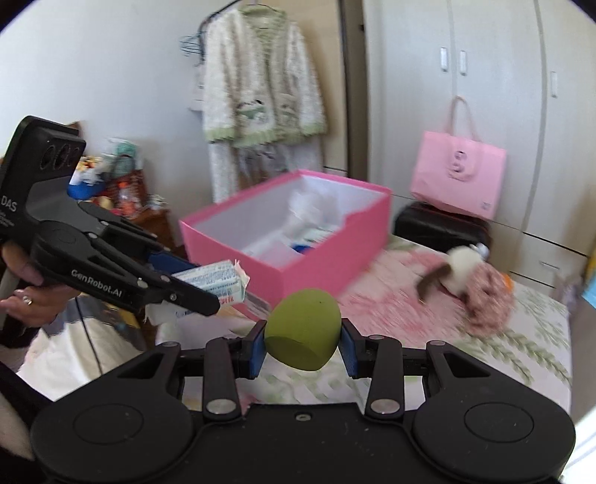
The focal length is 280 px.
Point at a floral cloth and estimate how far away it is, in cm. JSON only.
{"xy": [532, 352], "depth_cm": 27.2}
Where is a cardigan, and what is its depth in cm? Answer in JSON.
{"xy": [261, 84], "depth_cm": 94.4}
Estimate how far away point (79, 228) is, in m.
0.15
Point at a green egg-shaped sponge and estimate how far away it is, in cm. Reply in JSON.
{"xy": [303, 328], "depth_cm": 11.9}
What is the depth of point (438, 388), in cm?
6.4
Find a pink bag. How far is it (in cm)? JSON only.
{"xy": [458, 174], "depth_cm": 80.6}
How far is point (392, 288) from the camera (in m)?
0.41
